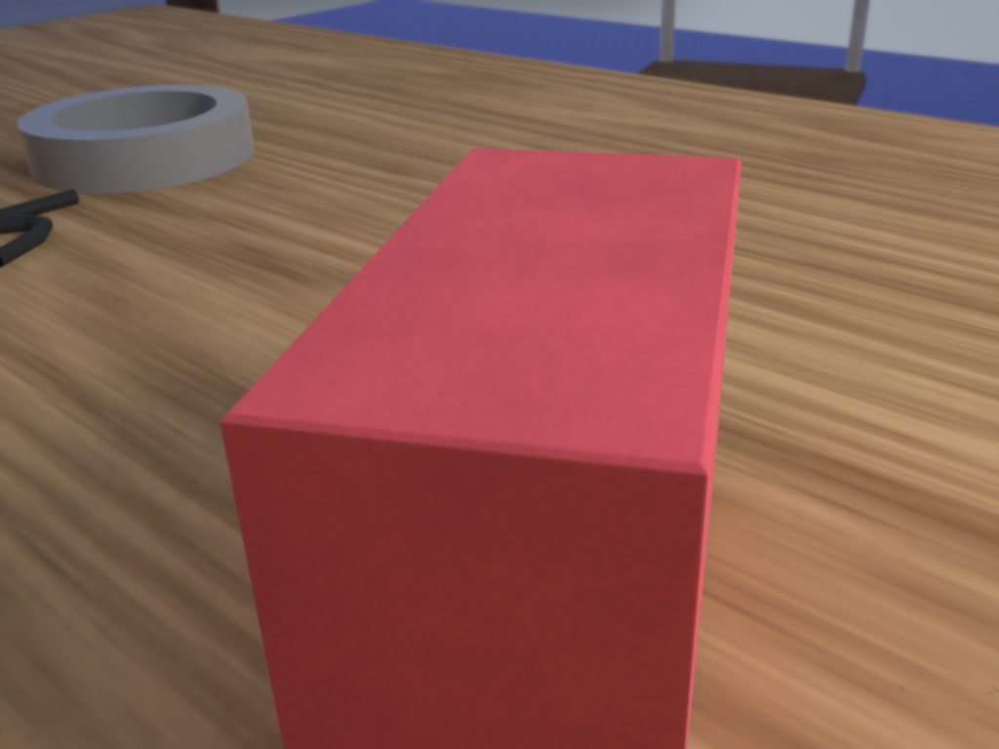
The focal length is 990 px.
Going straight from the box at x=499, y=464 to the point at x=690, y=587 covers 1 inch.
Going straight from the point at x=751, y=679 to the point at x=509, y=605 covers 3 inches.
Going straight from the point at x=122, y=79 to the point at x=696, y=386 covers 25 inches.
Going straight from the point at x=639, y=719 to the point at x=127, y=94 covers 19 inches.
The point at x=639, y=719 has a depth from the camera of 5 inches.
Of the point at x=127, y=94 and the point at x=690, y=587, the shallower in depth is the point at x=690, y=587.
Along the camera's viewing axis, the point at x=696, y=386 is 5 inches out.
